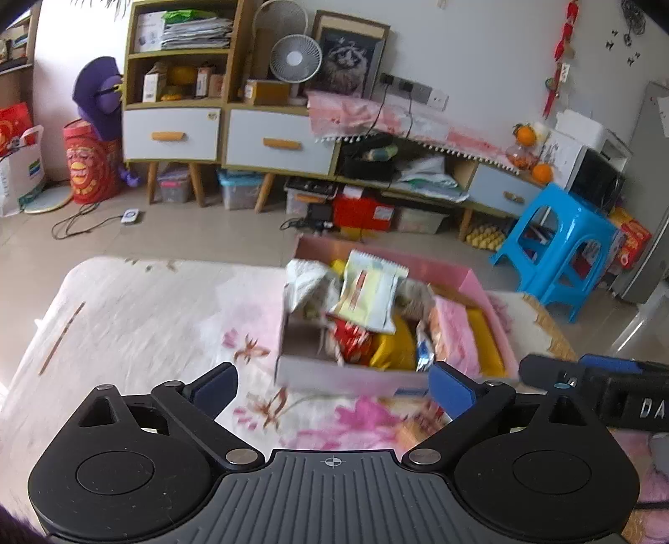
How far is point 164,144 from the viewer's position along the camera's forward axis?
864 mm

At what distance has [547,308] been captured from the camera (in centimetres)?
107.3

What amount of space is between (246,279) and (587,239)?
1.125 meters

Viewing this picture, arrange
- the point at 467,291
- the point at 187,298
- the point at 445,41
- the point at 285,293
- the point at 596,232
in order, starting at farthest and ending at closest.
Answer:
1. the point at 445,41
2. the point at 596,232
3. the point at 467,291
4. the point at 187,298
5. the point at 285,293

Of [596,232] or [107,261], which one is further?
[596,232]

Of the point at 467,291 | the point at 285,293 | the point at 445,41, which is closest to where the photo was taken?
the point at 285,293

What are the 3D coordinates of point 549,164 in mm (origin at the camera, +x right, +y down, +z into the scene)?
(1030, -604, 1156)

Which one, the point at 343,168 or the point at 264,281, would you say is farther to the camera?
the point at 343,168

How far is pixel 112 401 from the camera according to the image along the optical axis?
0.236ft

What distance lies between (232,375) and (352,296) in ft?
0.579

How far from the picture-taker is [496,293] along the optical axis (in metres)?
0.475

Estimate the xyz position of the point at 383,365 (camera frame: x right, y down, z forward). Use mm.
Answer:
(41, 65, 261)

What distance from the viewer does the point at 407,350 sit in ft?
0.928

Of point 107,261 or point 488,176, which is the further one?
point 488,176

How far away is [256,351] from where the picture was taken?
300 mm

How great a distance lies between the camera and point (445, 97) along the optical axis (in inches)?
43.68

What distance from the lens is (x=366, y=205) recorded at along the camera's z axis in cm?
113.1

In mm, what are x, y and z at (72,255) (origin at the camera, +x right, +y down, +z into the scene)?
(-865, -114, 754)

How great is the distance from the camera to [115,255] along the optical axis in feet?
2.623

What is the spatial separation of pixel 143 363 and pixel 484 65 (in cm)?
153.9

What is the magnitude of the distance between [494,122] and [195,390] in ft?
5.120

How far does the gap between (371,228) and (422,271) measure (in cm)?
80.1

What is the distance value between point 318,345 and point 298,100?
37.44 inches
